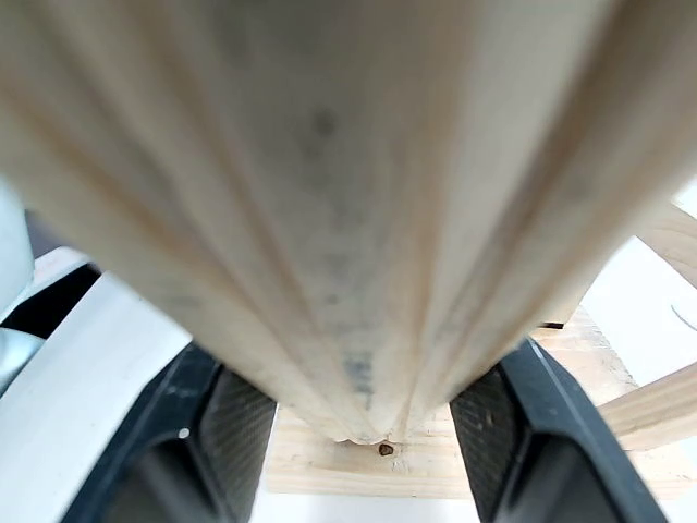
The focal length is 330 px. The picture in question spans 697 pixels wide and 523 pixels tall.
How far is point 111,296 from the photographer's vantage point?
0.896 feet

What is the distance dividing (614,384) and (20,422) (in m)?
0.35

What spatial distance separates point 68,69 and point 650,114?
2.26 inches

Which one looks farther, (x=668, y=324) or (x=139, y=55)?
(x=668, y=324)

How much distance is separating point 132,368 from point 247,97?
25.2cm

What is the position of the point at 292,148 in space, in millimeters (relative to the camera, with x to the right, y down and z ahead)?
(-7, -13, 34)

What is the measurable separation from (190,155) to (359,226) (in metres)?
0.02

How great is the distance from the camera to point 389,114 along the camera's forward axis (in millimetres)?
32

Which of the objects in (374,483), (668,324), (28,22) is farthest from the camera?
(668,324)

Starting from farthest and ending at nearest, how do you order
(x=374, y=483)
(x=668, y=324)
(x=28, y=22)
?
(x=668, y=324)
(x=374, y=483)
(x=28, y=22)

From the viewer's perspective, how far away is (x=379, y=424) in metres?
0.07

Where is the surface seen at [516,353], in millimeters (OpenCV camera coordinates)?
(31, 15, 63)

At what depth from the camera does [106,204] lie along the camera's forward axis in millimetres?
38

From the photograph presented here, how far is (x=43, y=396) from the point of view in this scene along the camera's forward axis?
0.677ft

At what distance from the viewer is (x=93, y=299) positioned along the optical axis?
27.0cm

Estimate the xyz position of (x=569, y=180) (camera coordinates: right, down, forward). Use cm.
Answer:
(2.4, -1.1, 3.8)

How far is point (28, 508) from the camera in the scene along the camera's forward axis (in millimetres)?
161

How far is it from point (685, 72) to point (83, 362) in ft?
1.00

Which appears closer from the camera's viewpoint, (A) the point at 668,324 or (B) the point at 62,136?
(B) the point at 62,136

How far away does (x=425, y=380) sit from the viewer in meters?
0.06

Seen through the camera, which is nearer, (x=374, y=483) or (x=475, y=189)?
(x=475, y=189)

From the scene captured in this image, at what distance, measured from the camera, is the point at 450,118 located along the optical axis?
0.03m
